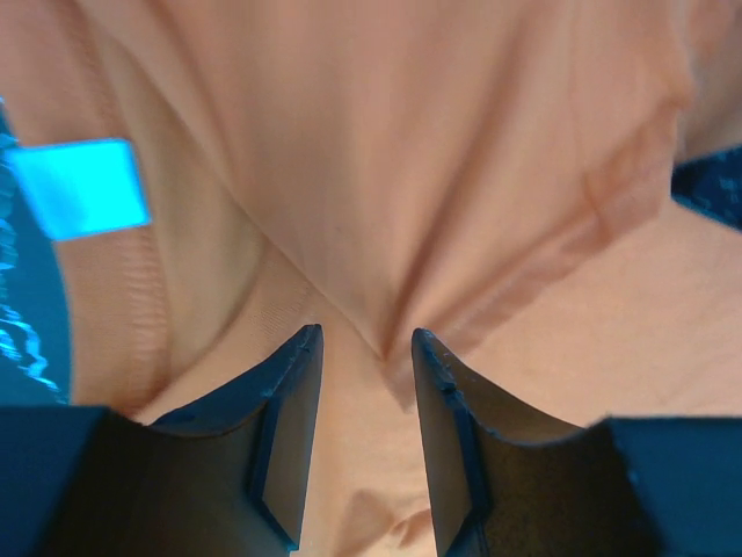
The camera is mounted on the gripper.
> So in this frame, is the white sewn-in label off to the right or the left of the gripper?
left
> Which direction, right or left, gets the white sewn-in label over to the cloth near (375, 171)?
right
